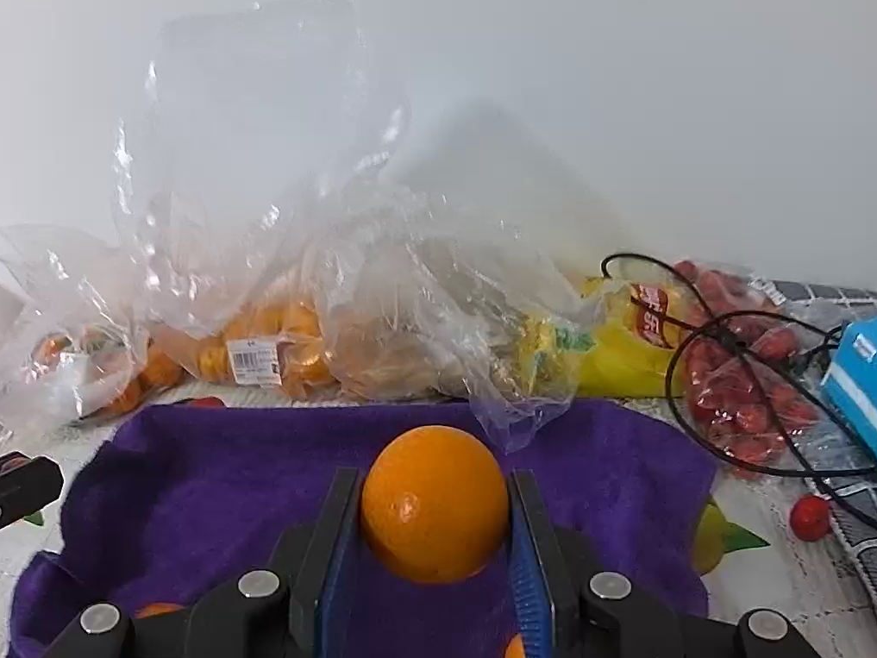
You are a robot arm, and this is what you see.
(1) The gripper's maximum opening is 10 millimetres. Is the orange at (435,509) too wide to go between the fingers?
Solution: Yep
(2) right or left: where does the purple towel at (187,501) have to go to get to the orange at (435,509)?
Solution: Right
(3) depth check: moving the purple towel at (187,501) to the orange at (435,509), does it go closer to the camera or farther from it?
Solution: Closer
